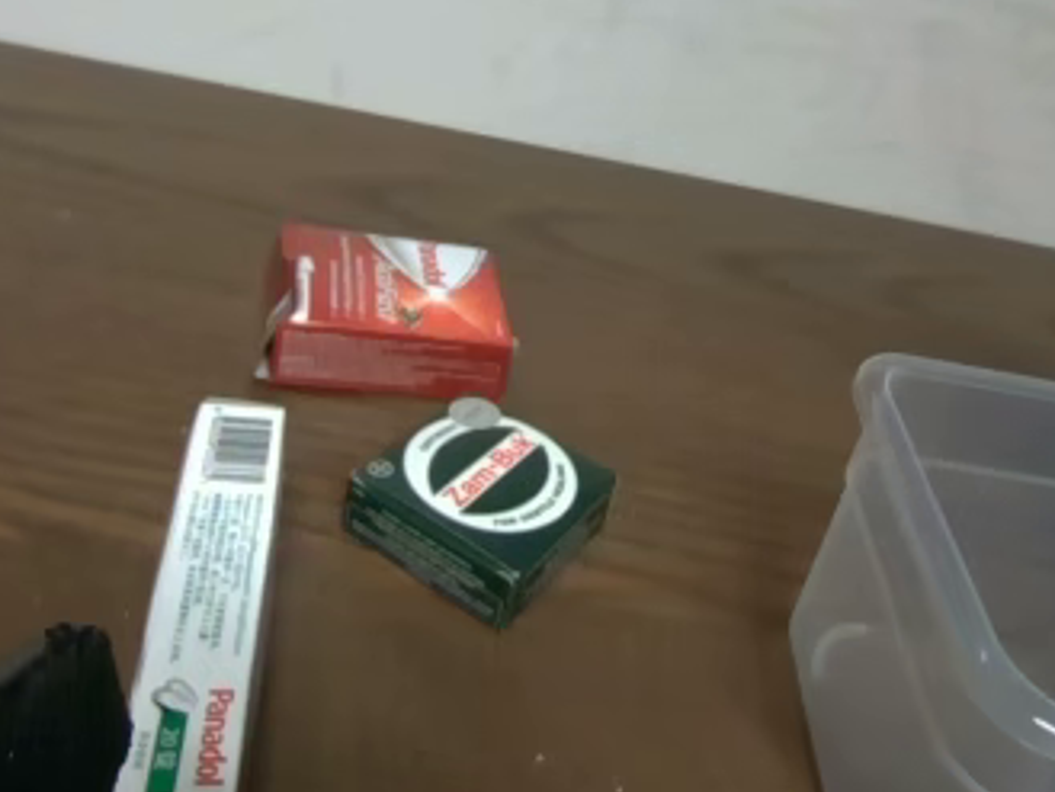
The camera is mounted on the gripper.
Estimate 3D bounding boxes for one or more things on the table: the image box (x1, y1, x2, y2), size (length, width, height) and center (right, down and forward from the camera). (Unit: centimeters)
1. dark green Zam-Buk box: [343, 401, 616, 628], [6.7, 5.6, 2.7], [-1.5, 3.8, 33.8] cm

